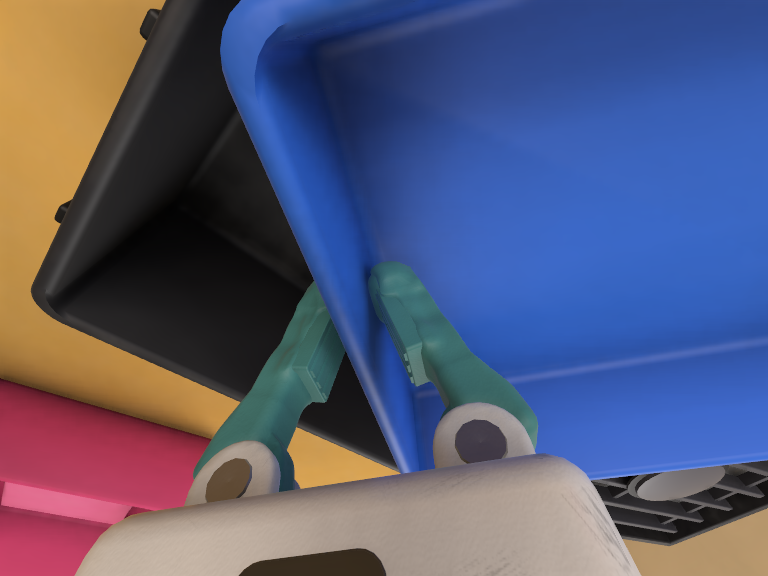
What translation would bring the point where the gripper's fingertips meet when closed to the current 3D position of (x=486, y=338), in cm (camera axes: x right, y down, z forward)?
(5.9, 2.4, 4.3)

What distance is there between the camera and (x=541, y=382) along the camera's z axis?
0.179 m

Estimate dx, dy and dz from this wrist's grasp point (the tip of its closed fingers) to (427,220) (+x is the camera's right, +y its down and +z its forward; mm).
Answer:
(24, -27, 3)

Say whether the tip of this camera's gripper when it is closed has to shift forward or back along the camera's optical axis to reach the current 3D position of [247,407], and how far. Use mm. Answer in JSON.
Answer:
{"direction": "back", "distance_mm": 41}

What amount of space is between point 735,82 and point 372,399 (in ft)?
0.483

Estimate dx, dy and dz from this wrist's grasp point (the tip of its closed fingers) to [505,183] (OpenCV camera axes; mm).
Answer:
(51, -39, -5)

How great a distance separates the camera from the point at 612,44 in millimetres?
94

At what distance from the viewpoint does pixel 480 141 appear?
4.30 inches

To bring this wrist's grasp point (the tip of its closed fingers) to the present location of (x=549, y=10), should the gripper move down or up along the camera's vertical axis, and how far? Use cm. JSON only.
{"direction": "up", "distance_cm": 7.6}

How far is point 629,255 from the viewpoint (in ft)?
0.451

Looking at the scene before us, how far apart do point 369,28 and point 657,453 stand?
0.632 ft

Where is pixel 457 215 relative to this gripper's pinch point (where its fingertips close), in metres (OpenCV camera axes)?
(0.035, -0.029, 0.002)

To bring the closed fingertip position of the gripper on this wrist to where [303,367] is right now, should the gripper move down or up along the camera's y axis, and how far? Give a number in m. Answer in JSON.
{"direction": "down", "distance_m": 0.020}

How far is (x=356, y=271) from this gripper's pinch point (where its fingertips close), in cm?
2.5

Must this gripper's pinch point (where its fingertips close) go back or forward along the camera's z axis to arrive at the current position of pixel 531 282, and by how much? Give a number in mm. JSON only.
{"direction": "forward", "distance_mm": 22}

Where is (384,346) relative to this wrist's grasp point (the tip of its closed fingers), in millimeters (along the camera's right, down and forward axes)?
(7, 21, 1)

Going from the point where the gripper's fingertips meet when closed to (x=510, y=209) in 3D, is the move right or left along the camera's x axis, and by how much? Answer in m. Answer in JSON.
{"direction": "right", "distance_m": 0.055}

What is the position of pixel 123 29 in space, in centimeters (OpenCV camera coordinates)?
(-15.1, -15.0, 19.1)

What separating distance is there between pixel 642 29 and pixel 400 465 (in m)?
0.162

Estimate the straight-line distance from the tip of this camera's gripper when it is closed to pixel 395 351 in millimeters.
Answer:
44
